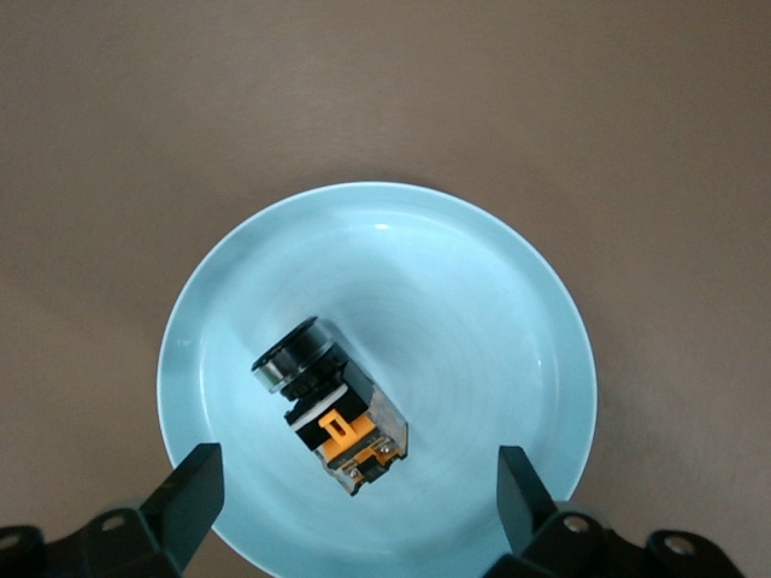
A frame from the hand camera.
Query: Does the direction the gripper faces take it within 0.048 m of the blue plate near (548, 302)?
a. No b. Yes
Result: a
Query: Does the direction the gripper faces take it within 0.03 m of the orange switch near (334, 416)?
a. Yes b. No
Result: a
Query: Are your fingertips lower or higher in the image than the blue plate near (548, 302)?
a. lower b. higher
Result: a
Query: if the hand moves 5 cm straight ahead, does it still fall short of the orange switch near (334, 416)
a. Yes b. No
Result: b
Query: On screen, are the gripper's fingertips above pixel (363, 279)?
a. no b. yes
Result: a
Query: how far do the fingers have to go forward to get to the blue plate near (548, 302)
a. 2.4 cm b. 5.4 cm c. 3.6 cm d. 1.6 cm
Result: c
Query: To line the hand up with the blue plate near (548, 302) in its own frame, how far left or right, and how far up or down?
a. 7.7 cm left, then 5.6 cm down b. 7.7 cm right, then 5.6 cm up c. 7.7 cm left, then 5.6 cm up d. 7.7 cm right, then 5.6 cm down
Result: b
